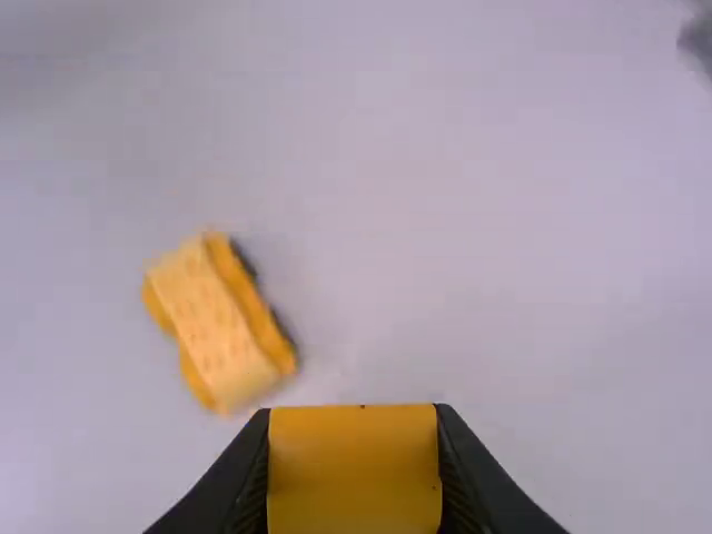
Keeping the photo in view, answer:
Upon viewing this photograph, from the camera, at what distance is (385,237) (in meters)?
0.275

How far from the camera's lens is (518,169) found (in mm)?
284

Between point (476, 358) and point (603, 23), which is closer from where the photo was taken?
point (476, 358)

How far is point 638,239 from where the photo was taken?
272 mm

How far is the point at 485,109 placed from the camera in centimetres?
29.4

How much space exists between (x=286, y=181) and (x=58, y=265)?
154 millimetres

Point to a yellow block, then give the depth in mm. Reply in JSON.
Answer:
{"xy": [354, 468], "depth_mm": 81}

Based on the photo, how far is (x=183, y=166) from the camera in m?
0.288

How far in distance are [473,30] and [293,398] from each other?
279 millimetres

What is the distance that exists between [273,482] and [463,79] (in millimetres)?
293

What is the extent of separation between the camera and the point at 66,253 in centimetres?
27.7

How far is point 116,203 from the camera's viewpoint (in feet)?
0.931

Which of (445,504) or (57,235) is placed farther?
(57,235)

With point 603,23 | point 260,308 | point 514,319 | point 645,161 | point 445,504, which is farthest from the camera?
point 603,23

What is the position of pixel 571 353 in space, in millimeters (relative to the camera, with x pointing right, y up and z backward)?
(127, -48, -257)

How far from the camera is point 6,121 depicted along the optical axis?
298 mm

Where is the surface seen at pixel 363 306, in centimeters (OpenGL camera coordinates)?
(0.3, -2.1, -26.5)

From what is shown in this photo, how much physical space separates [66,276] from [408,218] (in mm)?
220
